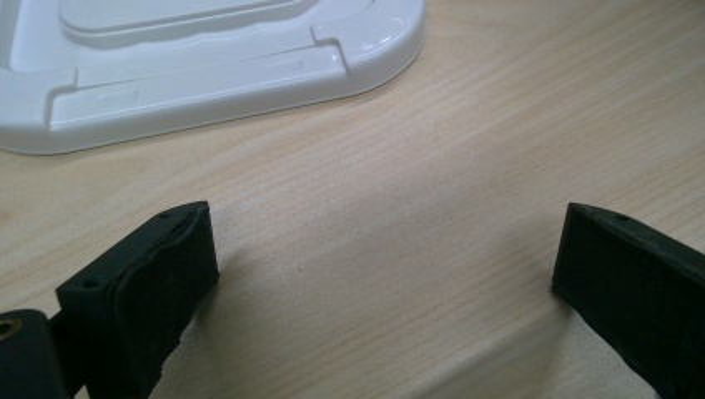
What's the depth of the spot at x=619, y=371 in this frame in cm? Return JSON.
Answer:
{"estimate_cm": 8.8}
Say the depth of the spot at x=466, y=220. I need it in cm. Return JSON.
Answer:
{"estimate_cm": 10.6}
depth from camera for the spot at x=240, y=190
I need it in cm. Return JSON.
Answer:
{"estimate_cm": 11.1}
How far from the camera would you say the spot at x=313, y=286 is in cm? Return JSON.
Answer:
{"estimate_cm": 9.8}
Between the spot at x=313, y=286 and the spot at x=635, y=30, what's the distance in cm? Return JSON.
Answer:
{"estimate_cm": 15.8}
I want to know how far the spot at x=135, y=15 is from the spot at x=240, y=190. I need it in cm. Return JSON.
Answer:
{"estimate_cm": 7.9}
What's the camera's distance to the spot at x=306, y=103 in cm? Return JSON.
Answer:
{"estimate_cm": 12.5}
